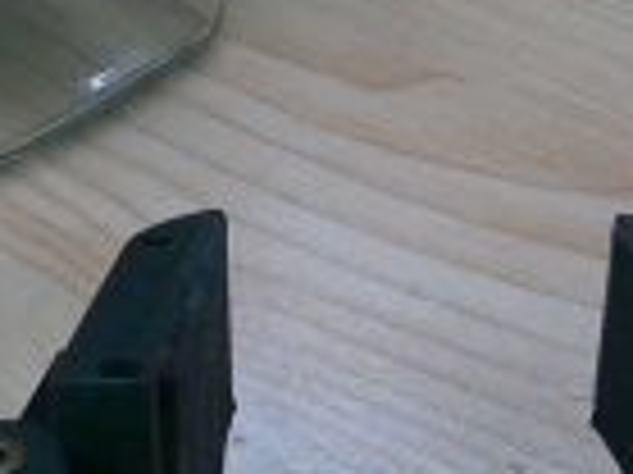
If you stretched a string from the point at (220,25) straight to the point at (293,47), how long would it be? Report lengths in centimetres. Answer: 1.7 centimetres
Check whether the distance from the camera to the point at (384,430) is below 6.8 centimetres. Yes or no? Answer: no
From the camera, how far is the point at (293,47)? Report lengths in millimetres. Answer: 203 millimetres
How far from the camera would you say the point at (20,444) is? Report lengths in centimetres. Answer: 7.1 centimetres
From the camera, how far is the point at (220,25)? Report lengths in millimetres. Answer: 208 millimetres
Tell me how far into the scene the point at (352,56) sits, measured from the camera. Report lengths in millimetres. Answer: 201 millimetres
